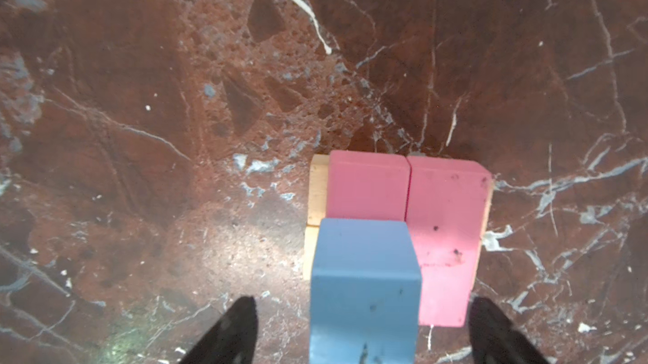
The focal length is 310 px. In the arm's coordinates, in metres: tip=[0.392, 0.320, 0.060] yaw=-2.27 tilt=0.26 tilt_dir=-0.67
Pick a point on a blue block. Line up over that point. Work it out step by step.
Blue block: pixel (366, 275)
Spot straight below the gripper: (356, 312)
Offset right in the picture ≈ 0.002 m
Offset up in the picture ≈ 0.019 m
Picture right, in the arm's axes = (cos(yaw), sin(yaw)) = (cos(-2.27), sin(-2.27)) = (-0.644, -0.765)
Picture up, in the arm's axes = (-sin(yaw), cos(yaw)) = (0.765, -0.644)
Move = offset right · picture right + offset up · picture up = 0.002 · (-0.644, -0.765) + 0.019 · (0.765, -0.644) = (0.013, -0.014) m
Target = tip + move = (0.392, 0.320) + (0.013, -0.014) = (0.405, 0.306) m
Length of the move = √(0.013² + (-0.014)²) = 0.019 m
Lined up before the move (within 0.02 m)? 0.019 < 0.02, so yes
